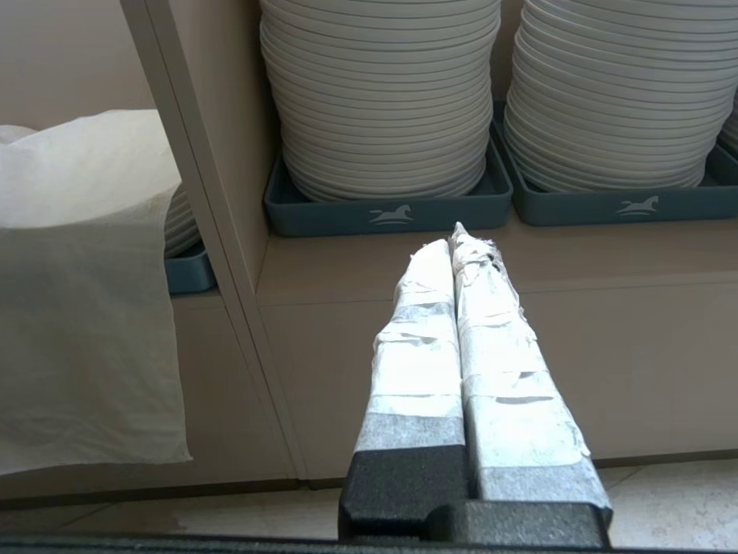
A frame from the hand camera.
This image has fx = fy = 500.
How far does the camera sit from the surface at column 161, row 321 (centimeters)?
Depth: 47.5 cm.
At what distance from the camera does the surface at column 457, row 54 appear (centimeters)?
Somewhere near 43.0 cm.
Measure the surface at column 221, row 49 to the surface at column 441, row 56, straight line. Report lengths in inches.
About 7.2 in apart.
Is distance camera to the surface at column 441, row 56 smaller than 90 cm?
Yep.
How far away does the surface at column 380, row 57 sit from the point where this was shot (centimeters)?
The camera is 41.5 cm from the surface at column 380, row 57.
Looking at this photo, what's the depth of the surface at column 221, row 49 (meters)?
Roughly 0.396 m from the viewpoint.
